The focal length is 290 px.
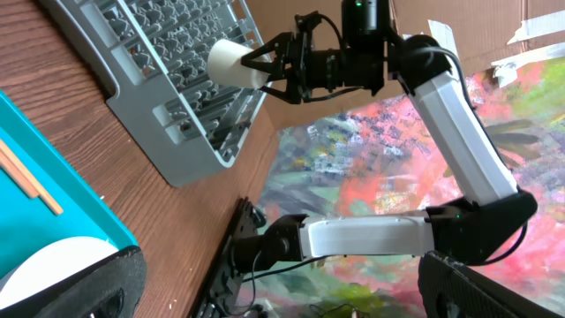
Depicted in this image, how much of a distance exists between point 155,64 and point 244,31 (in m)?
0.465

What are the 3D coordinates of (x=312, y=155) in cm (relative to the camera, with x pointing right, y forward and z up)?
(10.2, 102.0, 1.7)

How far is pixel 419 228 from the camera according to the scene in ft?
1.296

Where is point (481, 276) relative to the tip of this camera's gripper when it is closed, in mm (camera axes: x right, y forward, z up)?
(51, -23, 4)

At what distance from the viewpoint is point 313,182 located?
1.077 meters

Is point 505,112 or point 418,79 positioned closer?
point 418,79

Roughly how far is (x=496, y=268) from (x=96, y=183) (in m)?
1.380

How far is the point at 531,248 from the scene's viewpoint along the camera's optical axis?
1.042 m

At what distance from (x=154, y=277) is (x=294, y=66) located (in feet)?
1.156

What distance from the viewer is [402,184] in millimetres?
1014

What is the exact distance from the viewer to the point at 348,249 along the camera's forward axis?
435 mm

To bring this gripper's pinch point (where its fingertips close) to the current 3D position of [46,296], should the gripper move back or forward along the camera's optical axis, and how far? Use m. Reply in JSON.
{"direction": "back", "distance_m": 0.034}

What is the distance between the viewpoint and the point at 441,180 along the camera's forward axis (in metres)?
0.981

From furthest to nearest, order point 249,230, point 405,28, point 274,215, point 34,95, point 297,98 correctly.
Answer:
point 274,215
point 405,28
point 249,230
point 297,98
point 34,95

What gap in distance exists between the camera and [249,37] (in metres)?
0.788

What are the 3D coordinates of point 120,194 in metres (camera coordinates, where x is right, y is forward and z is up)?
(-0.214, 0.376, -0.046)

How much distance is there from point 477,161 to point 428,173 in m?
0.653

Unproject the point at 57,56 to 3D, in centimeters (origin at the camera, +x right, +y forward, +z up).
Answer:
(-27.5, 34.7, 12.6)

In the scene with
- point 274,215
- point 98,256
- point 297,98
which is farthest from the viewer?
point 274,215

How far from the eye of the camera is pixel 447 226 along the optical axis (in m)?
0.373

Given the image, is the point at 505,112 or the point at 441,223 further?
the point at 505,112

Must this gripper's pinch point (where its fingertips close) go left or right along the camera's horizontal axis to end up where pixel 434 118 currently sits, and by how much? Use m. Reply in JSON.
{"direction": "right", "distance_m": 0.204}

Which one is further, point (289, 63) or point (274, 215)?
point (274, 215)

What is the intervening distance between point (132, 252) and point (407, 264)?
4.204ft

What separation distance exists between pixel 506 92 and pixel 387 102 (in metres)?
0.329

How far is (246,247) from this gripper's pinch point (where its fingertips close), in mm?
419

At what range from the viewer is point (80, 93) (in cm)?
36.2
